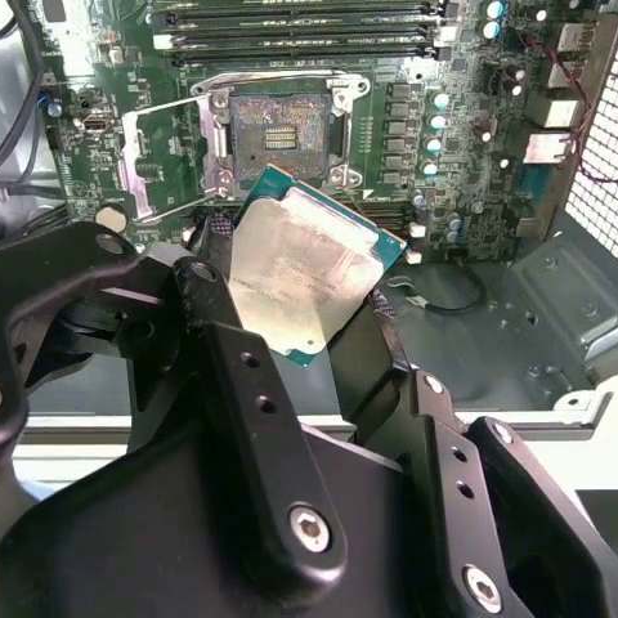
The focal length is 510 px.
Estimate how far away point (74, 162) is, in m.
0.322
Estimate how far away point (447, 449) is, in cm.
9.2
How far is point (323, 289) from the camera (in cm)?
14.6
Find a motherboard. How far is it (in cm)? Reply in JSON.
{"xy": [424, 112], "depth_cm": 29.9}
